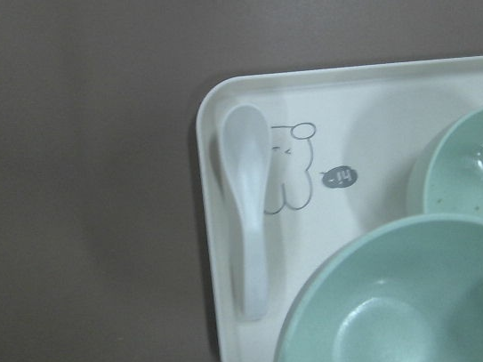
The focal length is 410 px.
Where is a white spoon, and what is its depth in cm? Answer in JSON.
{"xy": [245, 148], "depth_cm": 28.9}
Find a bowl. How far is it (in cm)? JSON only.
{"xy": [421, 301], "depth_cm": 20.1}
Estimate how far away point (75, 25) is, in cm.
28.6
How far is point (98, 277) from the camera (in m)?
0.278
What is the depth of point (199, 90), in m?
0.299
